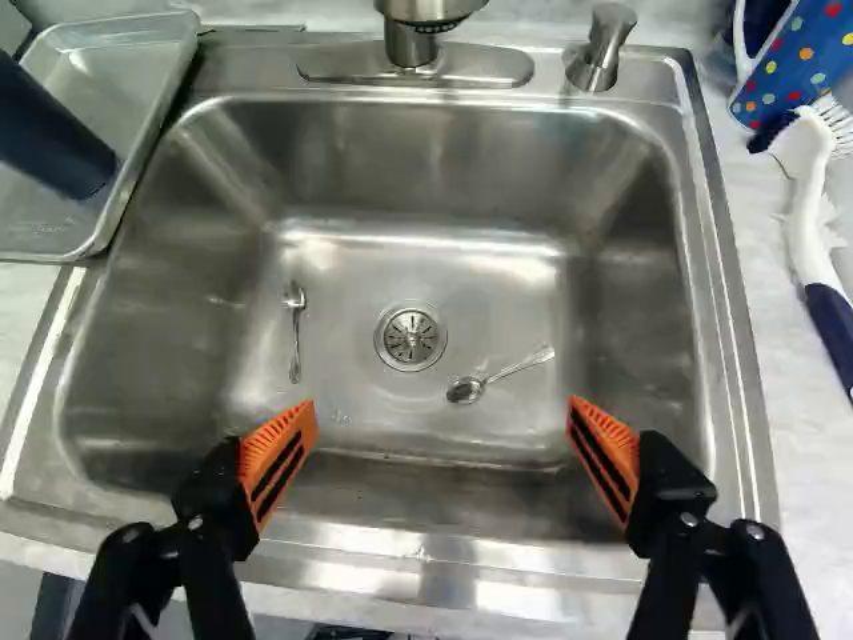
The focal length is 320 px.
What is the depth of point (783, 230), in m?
0.28
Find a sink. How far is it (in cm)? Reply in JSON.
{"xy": [173, 306], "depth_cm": 36.3}
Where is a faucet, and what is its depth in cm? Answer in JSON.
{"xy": [408, 44], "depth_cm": 30.8}
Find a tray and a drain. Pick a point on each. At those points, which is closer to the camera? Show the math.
Tray: at (141, 79), depth ≈ 35.5 cm
Drain: at (411, 336), depth ≈ 48.4 cm
Depths: 35.5 < 48.4
Closer: tray
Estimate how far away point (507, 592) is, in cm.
21.6
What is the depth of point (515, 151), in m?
0.38
